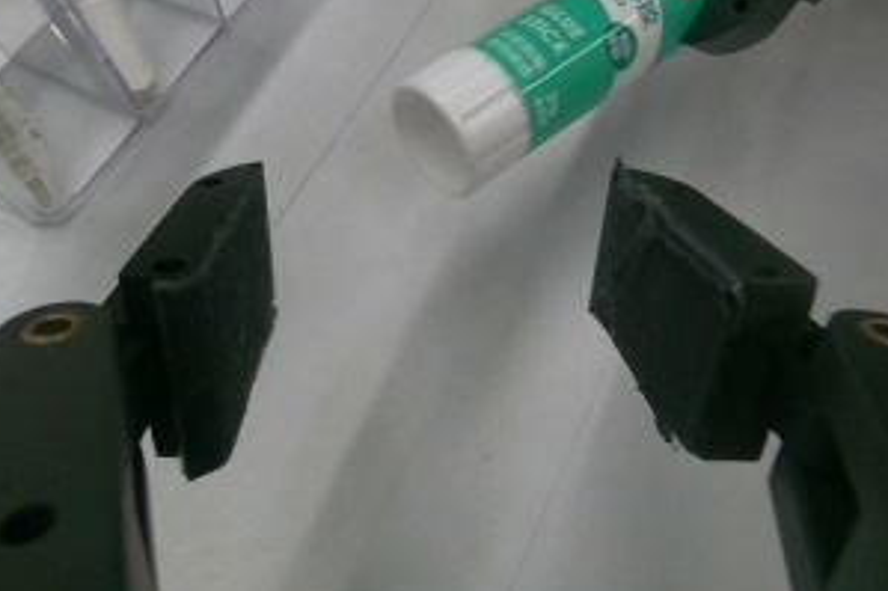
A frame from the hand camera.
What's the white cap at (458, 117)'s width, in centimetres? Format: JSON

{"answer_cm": 2.2}

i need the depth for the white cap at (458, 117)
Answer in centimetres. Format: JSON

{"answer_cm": 11.3}

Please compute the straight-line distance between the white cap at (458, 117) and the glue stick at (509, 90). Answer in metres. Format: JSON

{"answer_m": 0.011}

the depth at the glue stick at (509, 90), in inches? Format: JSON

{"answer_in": 4.6}

